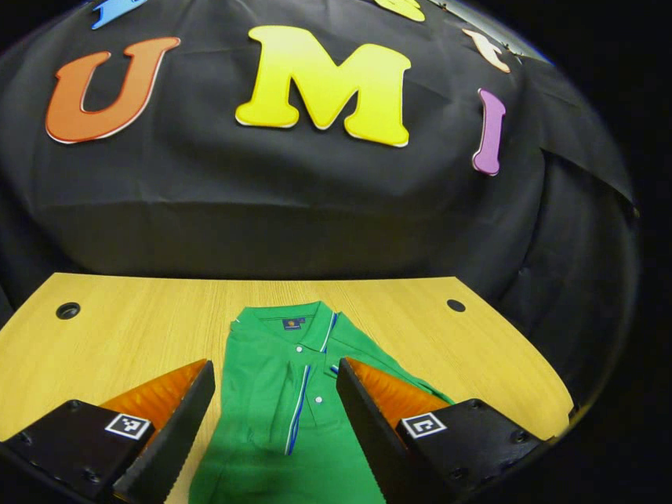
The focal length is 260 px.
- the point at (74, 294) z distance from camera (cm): 28.3
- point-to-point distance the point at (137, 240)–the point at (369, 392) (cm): 50.2
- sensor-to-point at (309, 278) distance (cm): 55.5
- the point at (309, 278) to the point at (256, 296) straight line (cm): 13.7
